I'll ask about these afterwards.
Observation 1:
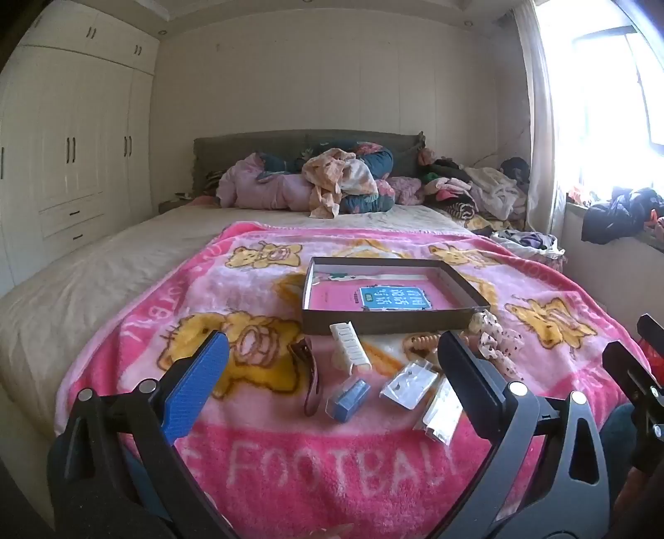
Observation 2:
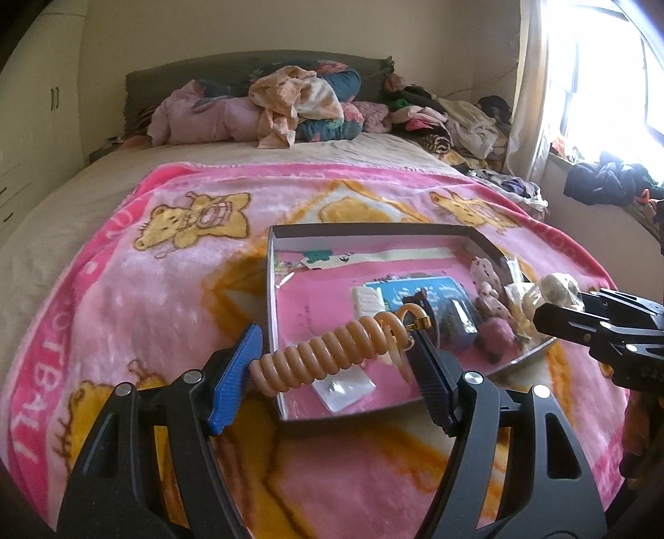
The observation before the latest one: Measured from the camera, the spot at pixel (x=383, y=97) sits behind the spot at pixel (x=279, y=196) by 0.6 m.
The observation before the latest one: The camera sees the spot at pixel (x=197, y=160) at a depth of 2.1 m.
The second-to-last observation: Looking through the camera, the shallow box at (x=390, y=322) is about 0.4 m away.
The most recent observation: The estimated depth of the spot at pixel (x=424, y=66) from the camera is 1.7 m.
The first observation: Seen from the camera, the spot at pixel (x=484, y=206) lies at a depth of 1.6 m.
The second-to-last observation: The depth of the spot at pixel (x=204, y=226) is 1.1 m.
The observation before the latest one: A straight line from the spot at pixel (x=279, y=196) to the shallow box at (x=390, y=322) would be 1.2 m long.
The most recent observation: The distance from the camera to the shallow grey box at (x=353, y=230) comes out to 0.3 m.
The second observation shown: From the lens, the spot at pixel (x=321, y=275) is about 0.3 m away.
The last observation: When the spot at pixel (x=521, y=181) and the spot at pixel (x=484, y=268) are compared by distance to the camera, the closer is the spot at pixel (x=484, y=268).
